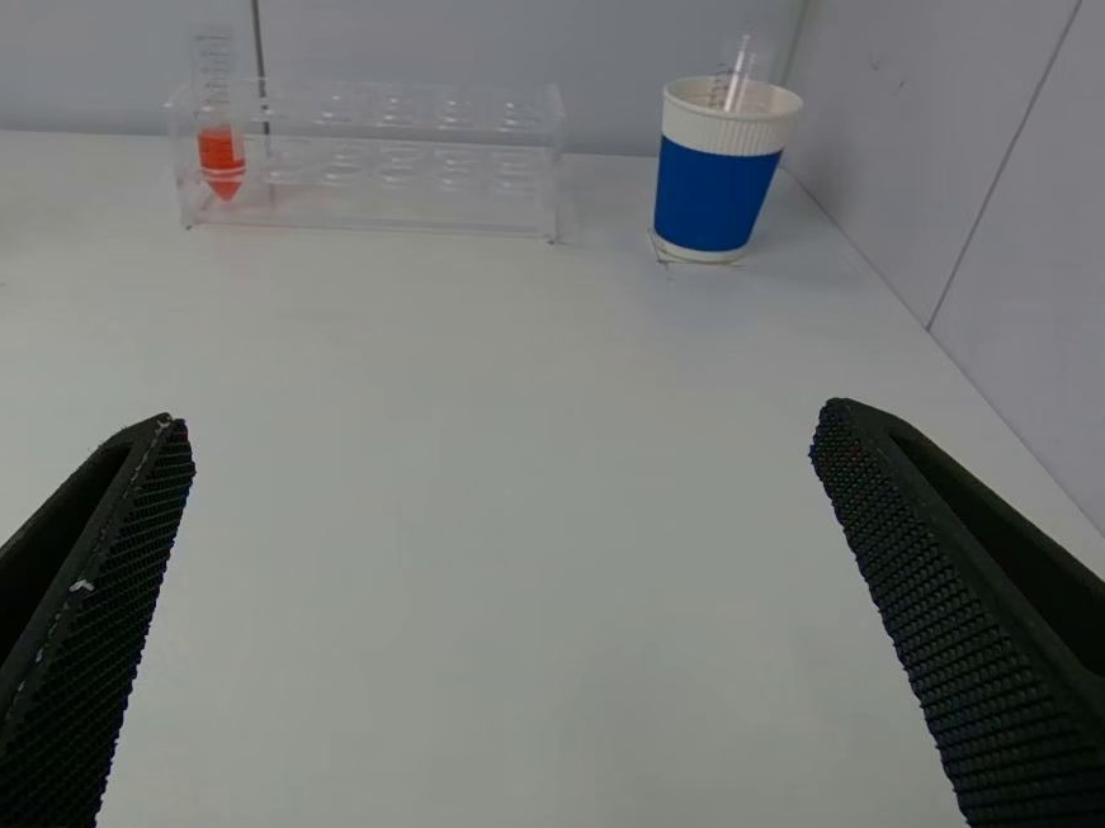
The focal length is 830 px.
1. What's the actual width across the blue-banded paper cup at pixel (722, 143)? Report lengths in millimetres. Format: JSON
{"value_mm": 63}
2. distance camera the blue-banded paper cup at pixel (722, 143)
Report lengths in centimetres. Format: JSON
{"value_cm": 45.2}
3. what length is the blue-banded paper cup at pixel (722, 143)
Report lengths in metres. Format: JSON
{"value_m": 0.089}
